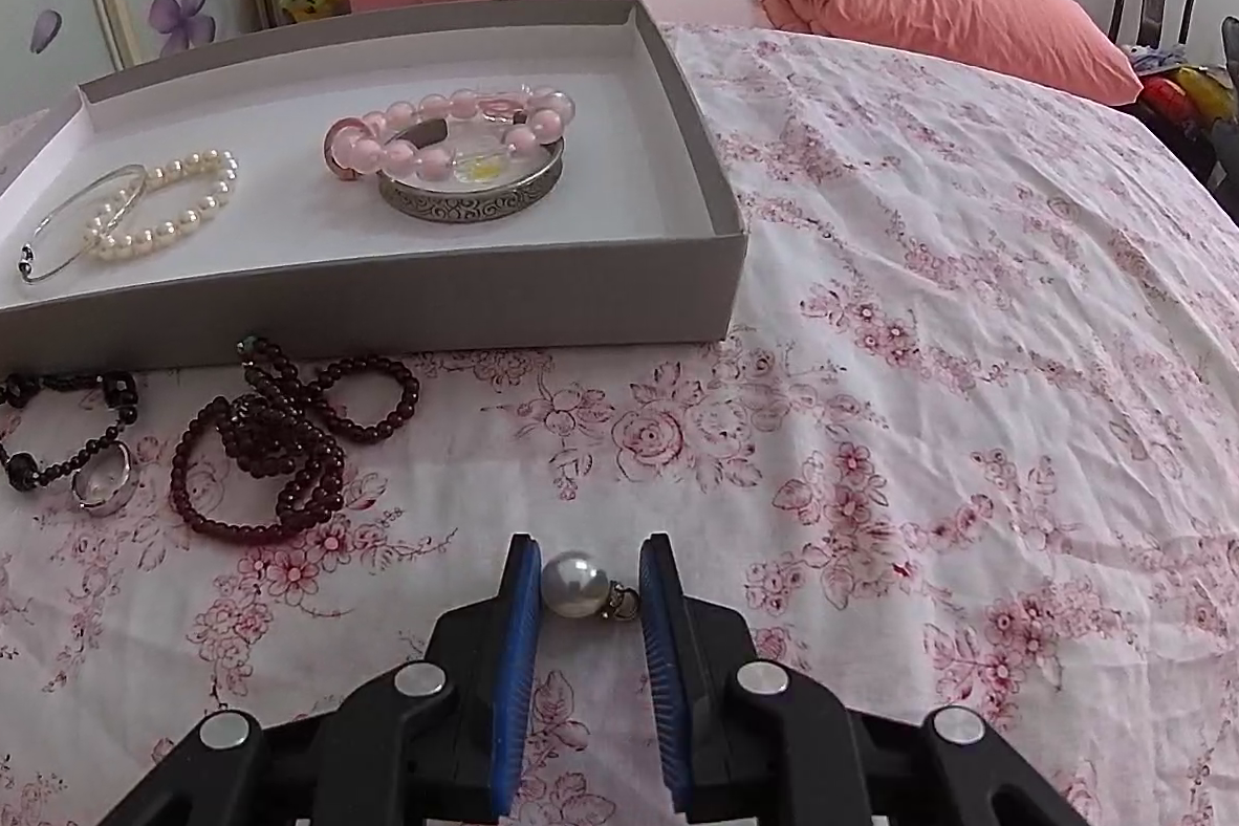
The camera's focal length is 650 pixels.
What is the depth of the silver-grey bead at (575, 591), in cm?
12.8
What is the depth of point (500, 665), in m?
0.083
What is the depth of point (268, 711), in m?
0.107
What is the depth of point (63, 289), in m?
0.189
